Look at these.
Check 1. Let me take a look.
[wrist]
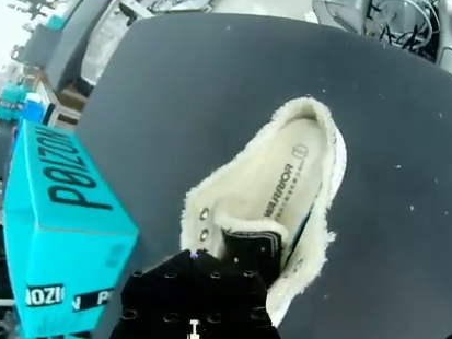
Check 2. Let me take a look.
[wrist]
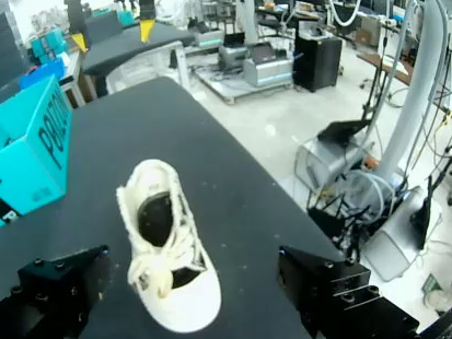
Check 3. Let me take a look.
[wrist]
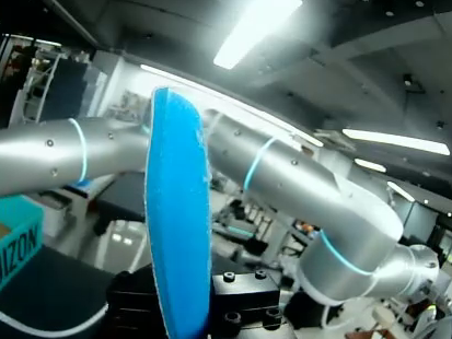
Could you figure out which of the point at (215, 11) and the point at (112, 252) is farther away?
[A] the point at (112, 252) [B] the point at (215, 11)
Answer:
B
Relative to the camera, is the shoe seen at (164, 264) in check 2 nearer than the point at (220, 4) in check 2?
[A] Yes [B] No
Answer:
A
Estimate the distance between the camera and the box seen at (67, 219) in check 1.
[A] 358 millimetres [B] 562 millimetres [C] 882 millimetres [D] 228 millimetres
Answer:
D
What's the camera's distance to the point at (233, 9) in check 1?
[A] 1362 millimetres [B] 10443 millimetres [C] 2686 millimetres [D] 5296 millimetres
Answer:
A
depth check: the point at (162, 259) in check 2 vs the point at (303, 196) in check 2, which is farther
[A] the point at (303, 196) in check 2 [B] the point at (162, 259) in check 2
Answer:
A
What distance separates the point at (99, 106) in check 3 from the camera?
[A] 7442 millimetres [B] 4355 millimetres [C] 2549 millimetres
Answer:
B
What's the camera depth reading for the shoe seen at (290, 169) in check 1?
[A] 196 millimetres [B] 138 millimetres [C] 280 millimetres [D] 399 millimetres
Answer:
A
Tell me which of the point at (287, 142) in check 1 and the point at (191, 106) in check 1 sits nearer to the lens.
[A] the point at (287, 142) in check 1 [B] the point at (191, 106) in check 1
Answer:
A
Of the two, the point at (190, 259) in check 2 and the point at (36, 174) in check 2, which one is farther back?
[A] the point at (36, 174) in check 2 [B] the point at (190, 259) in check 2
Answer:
A
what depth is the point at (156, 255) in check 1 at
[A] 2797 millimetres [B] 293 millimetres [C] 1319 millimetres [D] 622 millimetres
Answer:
B
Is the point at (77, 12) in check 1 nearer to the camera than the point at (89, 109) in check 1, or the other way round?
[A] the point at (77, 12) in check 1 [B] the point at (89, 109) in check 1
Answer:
B
